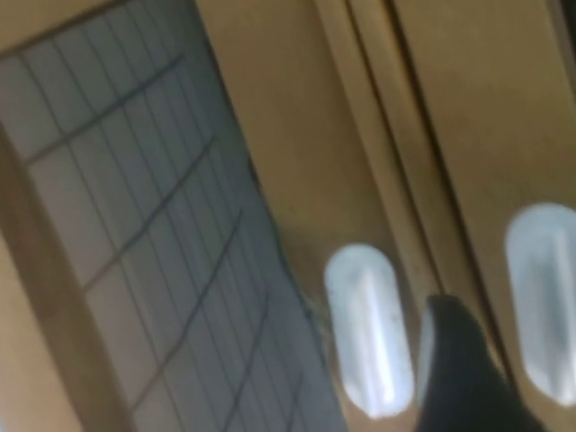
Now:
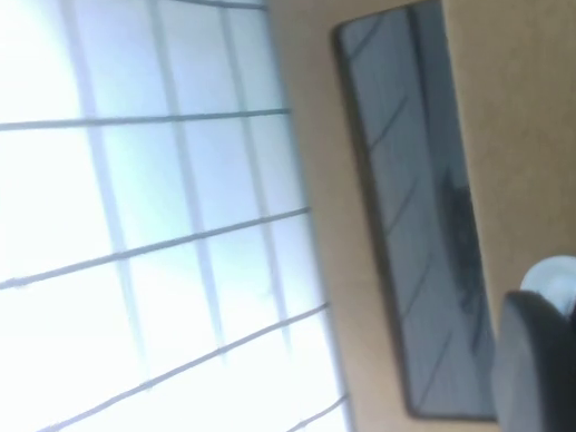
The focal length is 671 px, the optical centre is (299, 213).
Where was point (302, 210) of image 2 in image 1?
out of view
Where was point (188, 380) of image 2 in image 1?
out of view
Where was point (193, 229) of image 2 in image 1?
out of view
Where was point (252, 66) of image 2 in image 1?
out of view
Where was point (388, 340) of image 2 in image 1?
out of view
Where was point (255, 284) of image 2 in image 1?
out of view
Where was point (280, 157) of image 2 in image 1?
out of view
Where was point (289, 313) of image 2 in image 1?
out of view
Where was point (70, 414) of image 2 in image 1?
out of view
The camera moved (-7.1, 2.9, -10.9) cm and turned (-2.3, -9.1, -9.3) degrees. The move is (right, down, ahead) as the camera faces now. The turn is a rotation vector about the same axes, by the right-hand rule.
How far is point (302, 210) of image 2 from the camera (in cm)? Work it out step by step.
Same point in image 1: out of view, so can't triangulate
Depth by eye ≈ 32.8 cm
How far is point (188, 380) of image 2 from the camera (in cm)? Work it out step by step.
Same point in image 1: out of view, so can't triangulate
Depth by eye ≈ 26.5 cm
